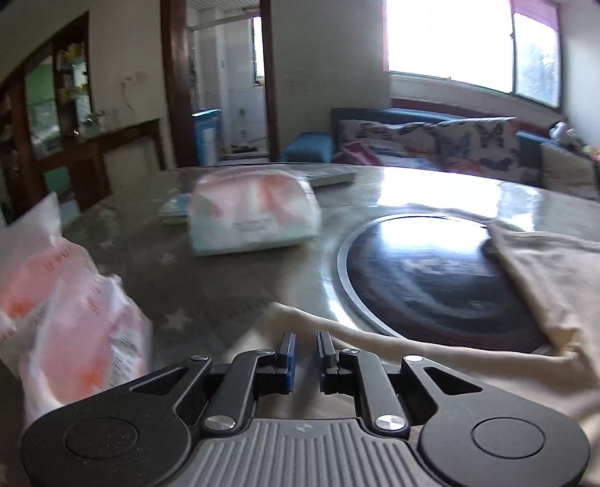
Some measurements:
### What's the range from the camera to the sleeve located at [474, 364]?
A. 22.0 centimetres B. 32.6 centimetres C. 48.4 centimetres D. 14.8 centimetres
D.

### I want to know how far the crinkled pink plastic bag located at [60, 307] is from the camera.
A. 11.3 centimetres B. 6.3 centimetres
A.

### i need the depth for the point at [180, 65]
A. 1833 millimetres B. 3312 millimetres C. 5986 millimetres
A.

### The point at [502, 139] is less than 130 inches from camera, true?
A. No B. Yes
B.

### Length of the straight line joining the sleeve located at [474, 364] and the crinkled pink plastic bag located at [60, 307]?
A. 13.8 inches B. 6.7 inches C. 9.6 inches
C.

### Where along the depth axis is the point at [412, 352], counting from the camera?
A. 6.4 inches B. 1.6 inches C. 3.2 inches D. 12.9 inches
A.

